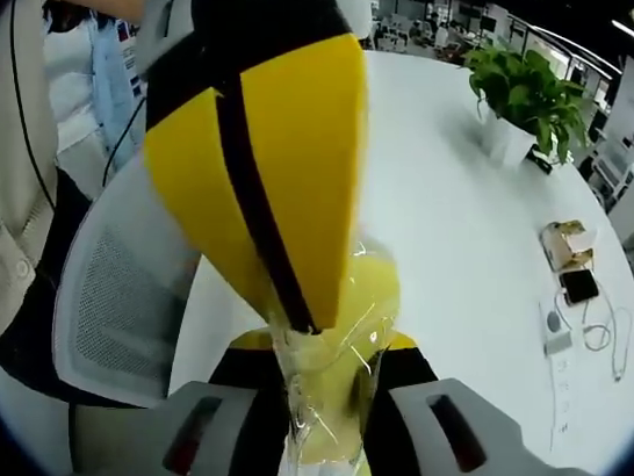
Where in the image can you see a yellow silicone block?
[361, 294]

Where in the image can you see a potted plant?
(524, 89)

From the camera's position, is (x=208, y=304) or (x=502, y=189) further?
(x=502, y=189)

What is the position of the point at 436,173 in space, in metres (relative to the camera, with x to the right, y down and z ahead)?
(0.258, -0.136, 0.472)

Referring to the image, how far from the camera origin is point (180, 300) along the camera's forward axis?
34.4 cm

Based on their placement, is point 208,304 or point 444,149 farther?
point 444,149

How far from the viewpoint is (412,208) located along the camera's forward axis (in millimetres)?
415

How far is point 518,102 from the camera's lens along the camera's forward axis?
1.022 ft

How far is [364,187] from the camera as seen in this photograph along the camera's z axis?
448mm

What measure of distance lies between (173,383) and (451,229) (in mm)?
497

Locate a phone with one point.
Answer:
[580,283]

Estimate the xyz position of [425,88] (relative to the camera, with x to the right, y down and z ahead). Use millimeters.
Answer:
(451, -612, 803)

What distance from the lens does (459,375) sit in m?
0.245

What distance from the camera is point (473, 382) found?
0.772 feet

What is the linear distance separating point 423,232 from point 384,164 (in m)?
0.186

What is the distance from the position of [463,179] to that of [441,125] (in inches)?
9.83

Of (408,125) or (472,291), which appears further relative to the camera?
(408,125)

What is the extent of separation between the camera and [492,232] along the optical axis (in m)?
0.375

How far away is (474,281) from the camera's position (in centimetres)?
32.3

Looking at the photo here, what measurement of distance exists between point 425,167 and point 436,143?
0.130 metres
